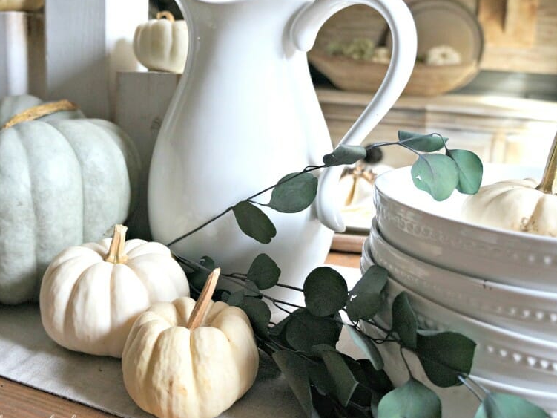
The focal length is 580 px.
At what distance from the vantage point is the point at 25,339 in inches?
21.8

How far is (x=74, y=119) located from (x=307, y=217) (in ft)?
1.12

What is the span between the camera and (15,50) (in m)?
0.89

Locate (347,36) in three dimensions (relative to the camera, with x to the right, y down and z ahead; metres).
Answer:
(0.28, -0.70, 2.38)

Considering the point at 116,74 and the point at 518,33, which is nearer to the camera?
the point at 116,74

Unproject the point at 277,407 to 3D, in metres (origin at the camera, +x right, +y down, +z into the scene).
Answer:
(0.00, 0.16, 0.47)

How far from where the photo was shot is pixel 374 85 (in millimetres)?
2172

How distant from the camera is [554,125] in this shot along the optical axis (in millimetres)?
1918

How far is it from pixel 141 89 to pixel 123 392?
43cm

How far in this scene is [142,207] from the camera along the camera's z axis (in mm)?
786

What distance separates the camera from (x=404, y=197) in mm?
513

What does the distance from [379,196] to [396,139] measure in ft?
5.48

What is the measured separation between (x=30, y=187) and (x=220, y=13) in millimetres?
260

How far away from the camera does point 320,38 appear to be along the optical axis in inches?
96.1

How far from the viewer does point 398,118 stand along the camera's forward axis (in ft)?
6.73

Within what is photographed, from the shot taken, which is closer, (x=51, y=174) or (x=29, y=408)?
(x=29, y=408)

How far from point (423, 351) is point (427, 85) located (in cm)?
181

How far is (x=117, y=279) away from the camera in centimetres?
51

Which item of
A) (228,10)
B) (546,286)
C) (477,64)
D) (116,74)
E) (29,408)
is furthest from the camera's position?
(477,64)

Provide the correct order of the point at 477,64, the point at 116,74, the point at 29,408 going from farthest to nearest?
the point at 477,64
the point at 116,74
the point at 29,408

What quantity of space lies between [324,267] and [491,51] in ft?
6.82

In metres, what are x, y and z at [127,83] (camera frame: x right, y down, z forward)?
(-0.20, -0.17, 0.77)

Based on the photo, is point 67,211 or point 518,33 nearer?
point 67,211
